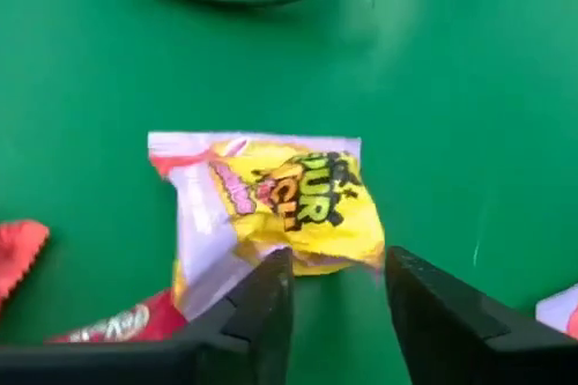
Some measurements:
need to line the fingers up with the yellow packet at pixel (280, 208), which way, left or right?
From what I can see, left.
